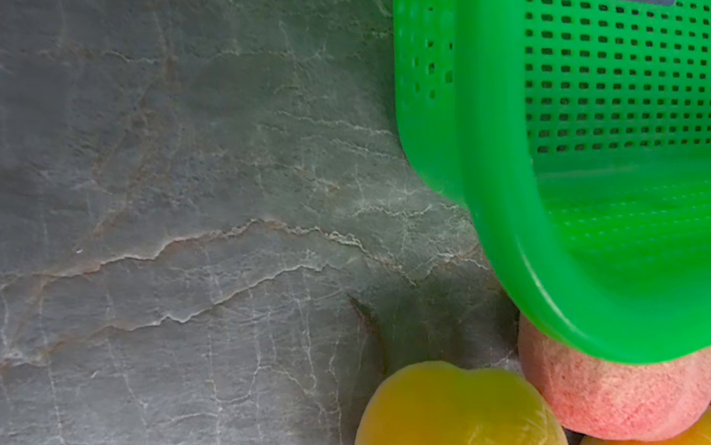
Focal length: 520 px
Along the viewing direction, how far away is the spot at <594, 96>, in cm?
Approx. 24.2 cm.
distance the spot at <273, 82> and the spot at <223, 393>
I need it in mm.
Approx. 101 mm.
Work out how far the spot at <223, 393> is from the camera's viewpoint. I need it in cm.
Approx. 18.1 cm.
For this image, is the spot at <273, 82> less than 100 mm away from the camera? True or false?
False.
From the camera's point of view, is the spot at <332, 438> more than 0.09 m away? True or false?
True.
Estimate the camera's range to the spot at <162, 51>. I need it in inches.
Approx. 6.4 in.
